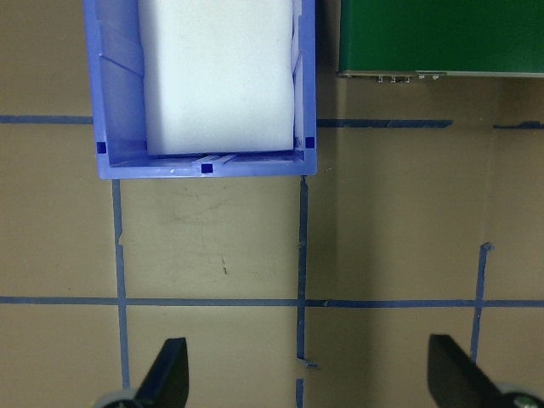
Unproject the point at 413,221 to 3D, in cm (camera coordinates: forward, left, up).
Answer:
(50.9, -17.9, -2.2)

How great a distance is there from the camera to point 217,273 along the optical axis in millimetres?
521

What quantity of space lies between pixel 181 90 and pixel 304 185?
187 mm

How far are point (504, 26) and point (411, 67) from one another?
0.340 ft

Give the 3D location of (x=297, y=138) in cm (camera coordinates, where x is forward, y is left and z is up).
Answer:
(43.0, -2.5, 7.2)

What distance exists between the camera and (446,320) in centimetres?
53.1

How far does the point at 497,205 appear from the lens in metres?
0.505

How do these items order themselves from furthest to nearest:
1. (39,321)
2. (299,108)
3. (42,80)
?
(39,321)
(42,80)
(299,108)

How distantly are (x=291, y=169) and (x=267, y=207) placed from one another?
153 millimetres

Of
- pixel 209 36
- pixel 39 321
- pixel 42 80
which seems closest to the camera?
pixel 209 36

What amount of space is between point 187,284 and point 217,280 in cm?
4.0

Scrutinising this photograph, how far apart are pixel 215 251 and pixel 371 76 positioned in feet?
0.935

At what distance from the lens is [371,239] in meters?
0.513

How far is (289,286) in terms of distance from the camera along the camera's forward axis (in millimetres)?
524

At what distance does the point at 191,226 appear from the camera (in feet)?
1.675

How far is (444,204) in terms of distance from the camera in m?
0.505

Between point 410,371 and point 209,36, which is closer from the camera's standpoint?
point 209,36

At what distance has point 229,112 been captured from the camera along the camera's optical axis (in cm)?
45.4

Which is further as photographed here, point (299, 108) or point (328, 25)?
point (328, 25)

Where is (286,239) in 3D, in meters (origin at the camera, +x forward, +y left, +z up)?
(0.513, -0.015, -0.046)

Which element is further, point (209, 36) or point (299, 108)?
point (209, 36)

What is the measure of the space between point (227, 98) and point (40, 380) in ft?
1.540

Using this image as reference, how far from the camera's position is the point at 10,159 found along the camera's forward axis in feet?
1.628
